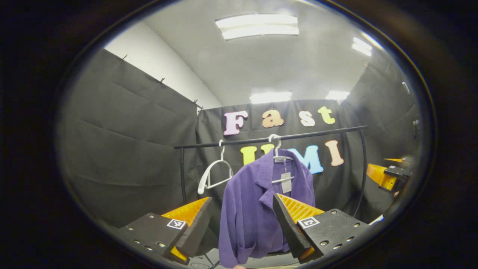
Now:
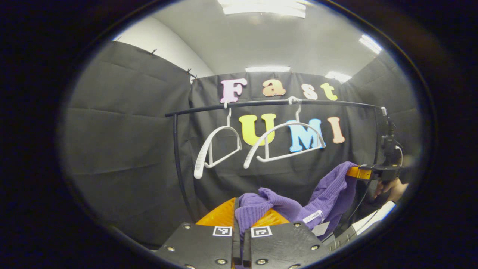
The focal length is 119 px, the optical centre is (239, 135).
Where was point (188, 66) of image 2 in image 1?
[195, 96]
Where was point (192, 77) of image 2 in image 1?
[198, 108]
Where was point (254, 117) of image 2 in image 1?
[254, 148]
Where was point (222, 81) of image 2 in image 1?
[225, 114]
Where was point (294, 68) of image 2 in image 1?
[294, 94]
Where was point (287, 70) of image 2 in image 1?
[287, 97]
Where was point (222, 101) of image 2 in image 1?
[225, 133]
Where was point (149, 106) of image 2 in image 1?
[160, 135]
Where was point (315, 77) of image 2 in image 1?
[312, 102]
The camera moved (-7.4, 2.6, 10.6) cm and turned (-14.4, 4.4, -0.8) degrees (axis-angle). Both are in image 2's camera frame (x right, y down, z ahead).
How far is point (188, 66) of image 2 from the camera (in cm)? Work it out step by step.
In image 1: (195, 96)
Lens distortion: too large to triangulate
Depth ≈ 152.0 cm
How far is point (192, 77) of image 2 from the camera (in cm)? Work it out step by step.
In image 1: (198, 108)
Lens distortion: too large to triangulate
Depth ≈ 128.3 cm
